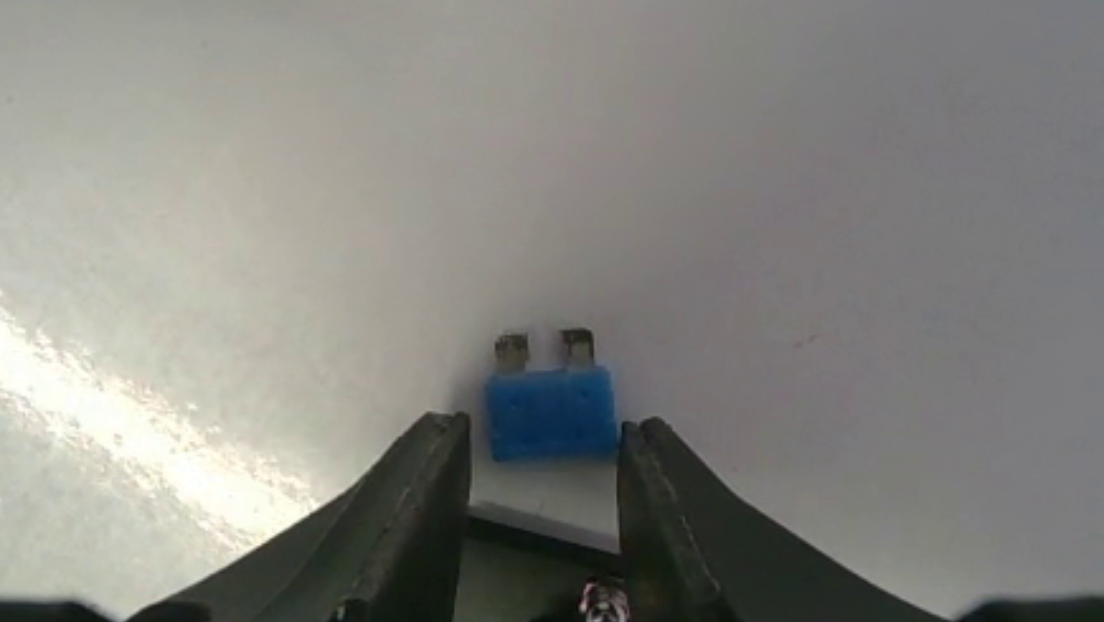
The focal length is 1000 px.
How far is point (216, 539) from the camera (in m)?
0.16
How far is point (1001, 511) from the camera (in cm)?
16.0
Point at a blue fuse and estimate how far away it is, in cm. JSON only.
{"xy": [549, 412], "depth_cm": 15.0}
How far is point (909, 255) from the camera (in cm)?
14.8
